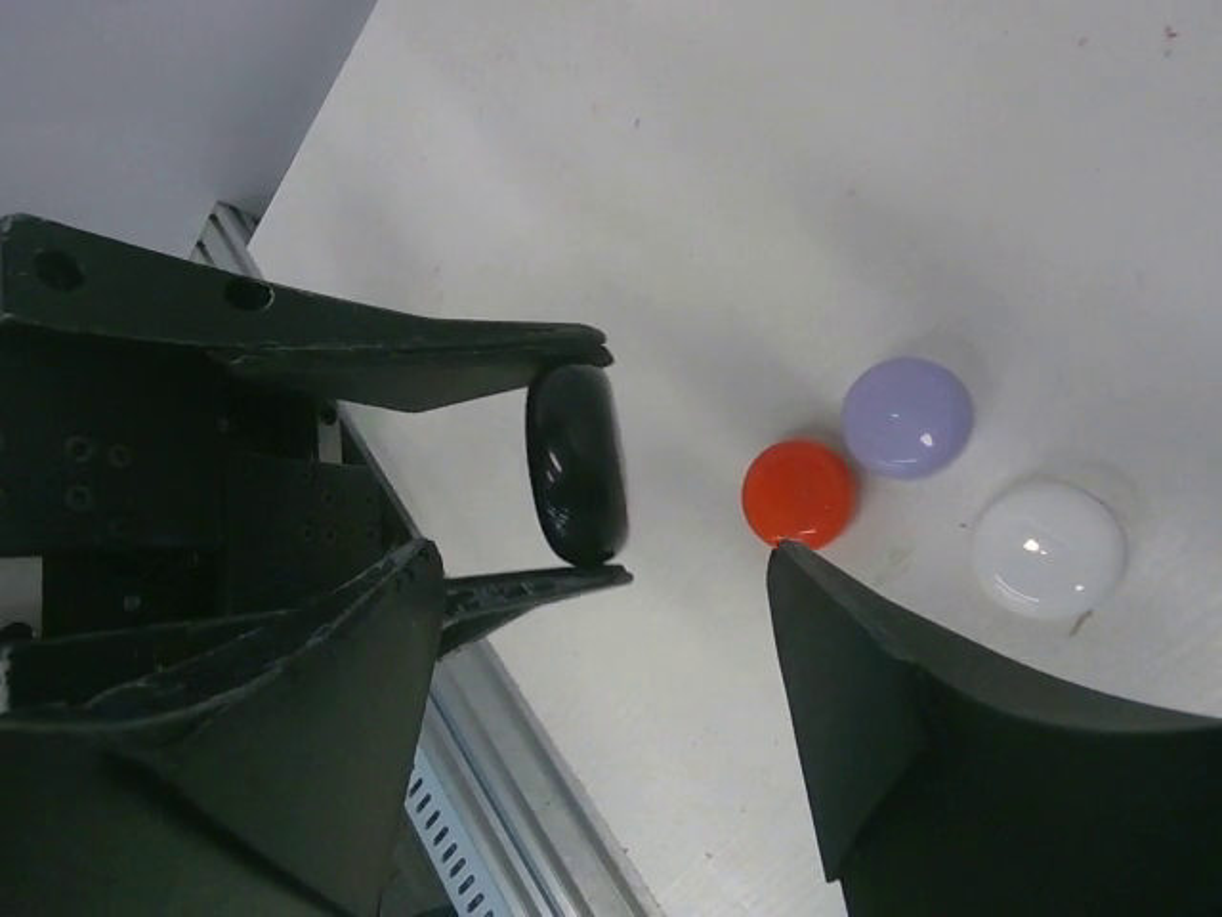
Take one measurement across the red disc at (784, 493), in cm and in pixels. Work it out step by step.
True size ≈ 4.7 cm
Edge pixels: (743, 493), (854, 493)
Size in the image = 854 − 743 = 111 px
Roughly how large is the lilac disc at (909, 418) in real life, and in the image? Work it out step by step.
True size ≈ 4.9 cm
Edge pixels: (842, 418), (972, 418)
Size in the image = 972 − 842 = 130 px
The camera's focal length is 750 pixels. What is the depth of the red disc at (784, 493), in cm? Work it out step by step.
Distance from the camera = focal length × true size ÷ size in the image = 750 × 4.7 ÷ 111 = 31.8 cm
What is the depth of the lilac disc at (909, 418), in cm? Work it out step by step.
Distance from the camera = focal length × true size ÷ size in the image = 750 × 4.9 ÷ 130 = 28.3 cm
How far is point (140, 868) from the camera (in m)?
0.06
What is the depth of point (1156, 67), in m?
0.27
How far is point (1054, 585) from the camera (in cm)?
26.0
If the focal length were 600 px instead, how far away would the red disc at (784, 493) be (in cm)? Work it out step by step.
Distance from the camera = focal length × true size ÷ size in the image = 600 × 4.7 ÷ 111 = 25.4 cm
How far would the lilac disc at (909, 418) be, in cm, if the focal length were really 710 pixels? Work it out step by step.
Distance from the camera = focal length × true size ÷ size in the image = 710 × 4.9 ÷ 130 = 26.8 cm
